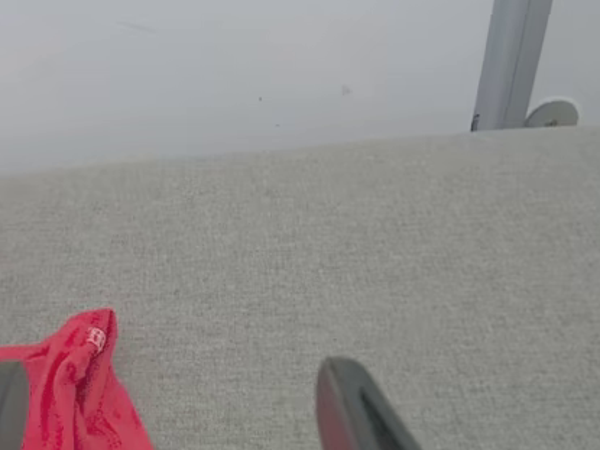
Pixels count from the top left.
Query: closer to camera: point (365, 298) or point (168, 201)?
Result: Point (365, 298) is closer to the camera.
Query: How much greater is the camera distance to point (5, 60) than to point (503, 343)?
Result: Looks like 22.4 cm.
Query: Seen from the camera, which is farther off, point (20, 316) or point (418, 2)?
Result: Point (418, 2).
Query: From point (5, 60), how far is point (365, 298)?
Result: Around 35.9 cm.
Query: How far does point (20, 316) sit from point (168, 201)?
Result: 10.5 cm
Query: What depth does the camera see point (376, 73) at?
Result: Its depth is about 58.0 cm.
Query: Distance of point (503, 343) relative to point (418, 2)?
Result: My estimate is 32.7 cm.
